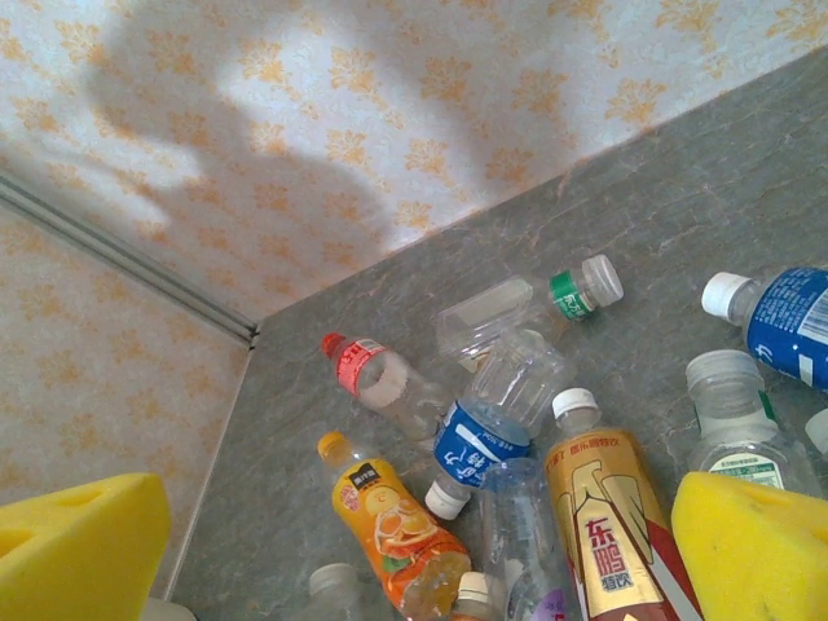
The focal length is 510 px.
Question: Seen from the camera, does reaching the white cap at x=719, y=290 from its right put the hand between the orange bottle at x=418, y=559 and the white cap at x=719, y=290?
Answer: no

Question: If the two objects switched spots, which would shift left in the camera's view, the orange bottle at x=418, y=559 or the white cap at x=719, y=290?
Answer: the white cap

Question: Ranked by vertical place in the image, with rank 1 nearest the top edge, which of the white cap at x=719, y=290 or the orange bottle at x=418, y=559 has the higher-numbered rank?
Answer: the orange bottle

